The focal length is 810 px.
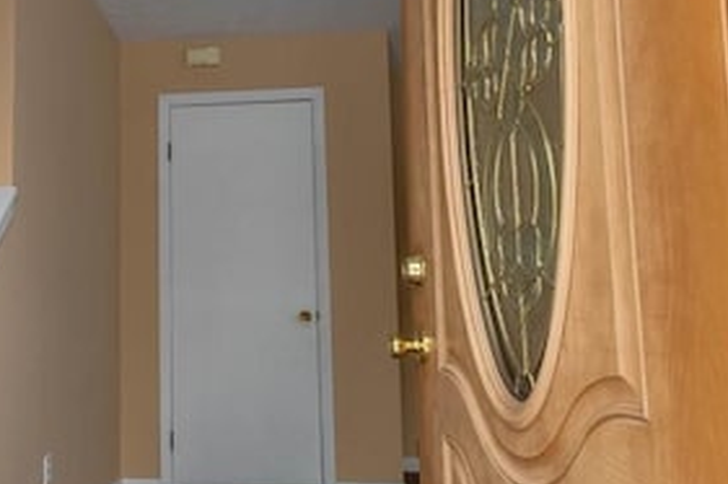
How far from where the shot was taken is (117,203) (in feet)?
13.1

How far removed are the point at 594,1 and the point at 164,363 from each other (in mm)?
3443

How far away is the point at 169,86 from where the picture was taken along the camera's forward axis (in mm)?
4116

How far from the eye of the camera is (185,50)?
4117mm

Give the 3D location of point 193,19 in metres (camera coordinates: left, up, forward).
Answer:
(0.84, 1.09, 3.85)

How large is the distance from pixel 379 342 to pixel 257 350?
60cm

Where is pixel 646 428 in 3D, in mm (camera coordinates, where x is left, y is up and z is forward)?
(-254, -174, 840)

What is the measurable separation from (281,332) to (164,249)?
73 cm

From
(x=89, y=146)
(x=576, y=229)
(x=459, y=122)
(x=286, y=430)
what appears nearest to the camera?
(x=576, y=229)

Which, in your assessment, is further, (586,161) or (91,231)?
(91,231)

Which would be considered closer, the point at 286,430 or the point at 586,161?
the point at 586,161

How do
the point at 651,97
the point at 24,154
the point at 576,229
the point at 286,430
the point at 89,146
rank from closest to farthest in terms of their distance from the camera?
the point at 651,97 < the point at 576,229 < the point at 24,154 < the point at 89,146 < the point at 286,430

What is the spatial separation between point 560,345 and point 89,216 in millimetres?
2763

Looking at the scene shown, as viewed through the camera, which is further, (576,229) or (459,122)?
(459,122)

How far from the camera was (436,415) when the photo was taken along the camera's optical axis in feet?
4.62

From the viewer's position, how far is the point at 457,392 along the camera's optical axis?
1309mm

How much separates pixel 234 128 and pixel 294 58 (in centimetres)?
47

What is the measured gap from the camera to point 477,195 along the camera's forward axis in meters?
1.30

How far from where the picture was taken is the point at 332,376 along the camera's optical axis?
13.5 feet

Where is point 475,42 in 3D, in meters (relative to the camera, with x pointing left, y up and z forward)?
(-0.16, 0.31, 1.32)

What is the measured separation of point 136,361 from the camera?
401cm

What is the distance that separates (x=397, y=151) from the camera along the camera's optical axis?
171 inches

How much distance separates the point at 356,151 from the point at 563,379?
10.7ft
